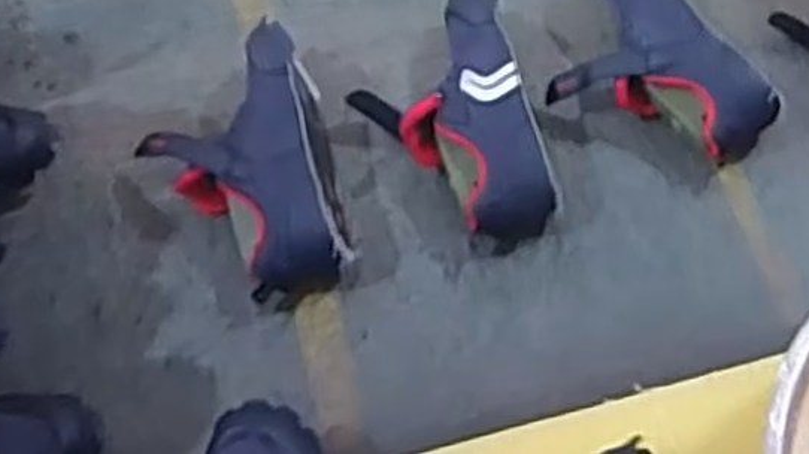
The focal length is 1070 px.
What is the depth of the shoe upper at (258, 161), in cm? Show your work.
Opposite edges: (267, 20), (258, 302)
Physical span ≈ 23.0 cm
Span in the image = sqrt((267 - 258)^2 + (302 - 20)^2) = 282 px
Depth = focal length * physical span / span in the image = 1070 * 23.0 / 282 = 87.3 cm
